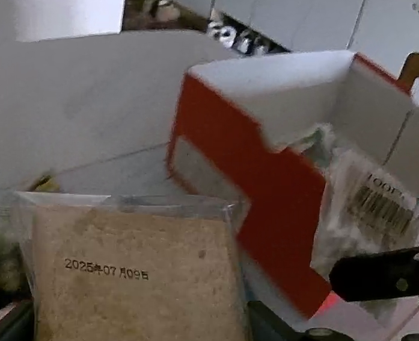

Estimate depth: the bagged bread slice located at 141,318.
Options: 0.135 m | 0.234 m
0.135 m
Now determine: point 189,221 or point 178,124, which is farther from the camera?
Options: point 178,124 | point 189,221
point 178,124
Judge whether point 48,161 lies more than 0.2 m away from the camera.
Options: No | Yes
Yes
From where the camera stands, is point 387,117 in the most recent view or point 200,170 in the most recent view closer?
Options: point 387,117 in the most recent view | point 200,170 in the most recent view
point 200,170 in the most recent view
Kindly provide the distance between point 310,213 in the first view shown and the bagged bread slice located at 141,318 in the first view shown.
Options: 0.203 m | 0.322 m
0.203 m
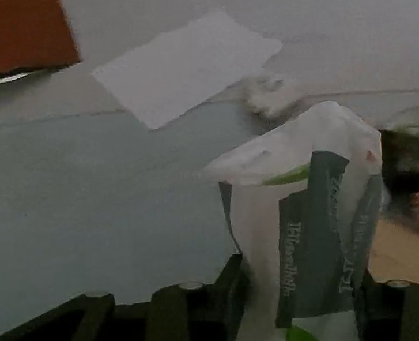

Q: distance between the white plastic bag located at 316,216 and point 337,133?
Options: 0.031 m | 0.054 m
0.031 m
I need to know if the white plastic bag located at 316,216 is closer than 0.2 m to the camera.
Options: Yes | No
Yes
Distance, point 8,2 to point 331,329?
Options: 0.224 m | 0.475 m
0.475 m
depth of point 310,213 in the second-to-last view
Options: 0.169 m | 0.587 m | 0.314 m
0.314 m
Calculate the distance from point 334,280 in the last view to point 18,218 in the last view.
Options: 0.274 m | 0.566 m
0.274 m
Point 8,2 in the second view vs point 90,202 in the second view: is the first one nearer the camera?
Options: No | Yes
No
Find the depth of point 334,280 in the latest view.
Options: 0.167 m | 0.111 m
0.111 m
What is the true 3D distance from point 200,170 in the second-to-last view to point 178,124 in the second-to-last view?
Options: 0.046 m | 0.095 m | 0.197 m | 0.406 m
0.046 m
